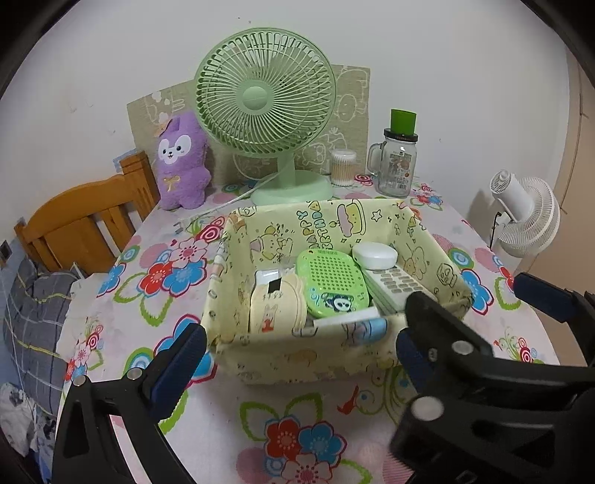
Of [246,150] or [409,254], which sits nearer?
[409,254]

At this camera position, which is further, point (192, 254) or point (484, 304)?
point (192, 254)

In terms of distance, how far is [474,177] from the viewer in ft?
1.862

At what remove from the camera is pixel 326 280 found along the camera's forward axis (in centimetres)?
22.8

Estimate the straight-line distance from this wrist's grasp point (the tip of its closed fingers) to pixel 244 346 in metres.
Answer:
0.035

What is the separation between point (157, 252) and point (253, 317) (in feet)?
0.843

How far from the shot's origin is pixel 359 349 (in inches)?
5.48

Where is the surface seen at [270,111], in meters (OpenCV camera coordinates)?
(-0.040, -0.204, 0.263)

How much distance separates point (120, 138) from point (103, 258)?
45.3 cm

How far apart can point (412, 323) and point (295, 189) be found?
15.41 inches

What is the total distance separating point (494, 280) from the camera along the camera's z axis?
0.864ft

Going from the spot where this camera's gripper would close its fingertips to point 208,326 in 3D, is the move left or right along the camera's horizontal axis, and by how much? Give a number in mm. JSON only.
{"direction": "left", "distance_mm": 57}

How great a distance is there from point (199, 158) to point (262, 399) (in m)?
0.462

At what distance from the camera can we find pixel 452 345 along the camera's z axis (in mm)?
59

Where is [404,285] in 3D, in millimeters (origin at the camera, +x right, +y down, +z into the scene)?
(98, 23, 198)

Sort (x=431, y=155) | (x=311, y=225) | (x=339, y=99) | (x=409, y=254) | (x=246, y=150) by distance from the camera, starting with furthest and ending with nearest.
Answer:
(x=431, y=155), (x=339, y=99), (x=246, y=150), (x=311, y=225), (x=409, y=254)

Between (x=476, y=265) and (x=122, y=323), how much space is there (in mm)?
545

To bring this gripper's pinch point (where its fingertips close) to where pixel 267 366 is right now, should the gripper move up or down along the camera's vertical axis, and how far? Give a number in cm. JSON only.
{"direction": "down", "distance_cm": 4.1}

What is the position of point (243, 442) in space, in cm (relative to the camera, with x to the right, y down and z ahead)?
(-4.9, 15.9, 15.0)

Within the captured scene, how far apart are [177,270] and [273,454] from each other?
28.3cm

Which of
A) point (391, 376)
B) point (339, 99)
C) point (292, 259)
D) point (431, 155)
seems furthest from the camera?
point (431, 155)

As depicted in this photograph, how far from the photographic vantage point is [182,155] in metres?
0.398

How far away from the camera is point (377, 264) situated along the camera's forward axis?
0.229 metres

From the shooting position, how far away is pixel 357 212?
24.6 centimetres

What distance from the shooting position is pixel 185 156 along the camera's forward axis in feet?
1.313

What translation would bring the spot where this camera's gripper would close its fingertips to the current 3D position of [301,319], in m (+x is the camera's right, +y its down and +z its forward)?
(0.001, 0.014, 0.058)

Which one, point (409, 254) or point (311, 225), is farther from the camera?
point (311, 225)
